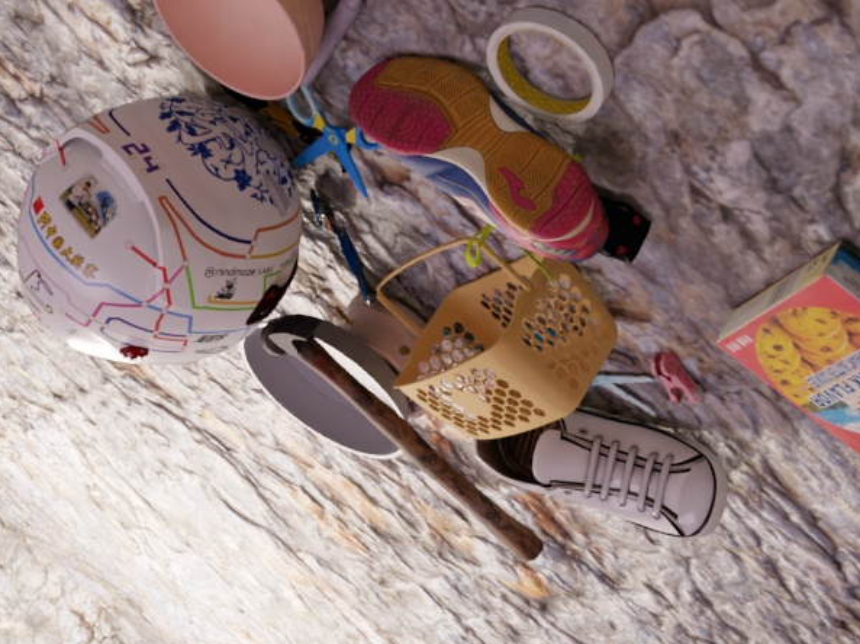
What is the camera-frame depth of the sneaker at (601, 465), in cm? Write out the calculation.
Edge pixels: (477, 441), (718, 522)
Real size across the line of sight ≈ 22.9 cm
Size in the image = √((718 - 477)² + (522 - 441)²) = 254 px
Focal length ≈ 1330 px
Distance from the camera = focal length × real size / size in the image = 1330 × 22.9 / 254 = 119.9 cm
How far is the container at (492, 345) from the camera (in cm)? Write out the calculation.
Edge pixels: (405, 326), (615, 326)
Real size across the line of sight ≈ 18.2 cm
Size in the image = 615 - 405 = 210 px
Distance from the camera = focal length × real size / size in the image = 1330 × 18.2 / 210 = 115.3 cm
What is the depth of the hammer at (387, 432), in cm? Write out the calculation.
Edge pixels: (262, 327), (543, 545)
Real size across the line of sight ≈ 32.9 cm
Size in the image = √((543 - 262)² + (545 - 327)²) = 356 px
Distance from the camera = focal length × real size / size in the image = 1330 × 32.9 / 356 = 122.9 cm
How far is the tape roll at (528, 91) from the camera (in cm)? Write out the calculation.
Edge pixels: (484, 63), (612, 64)
Real size across the line of sight ≈ 9.2 cm
Size in the image = √((612 - 484)² + (64 - 63)²) = 128 px
Distance from the camera = focal length × real size / size in the image = 1330 × 9.2 / 128 = 95.6 cm
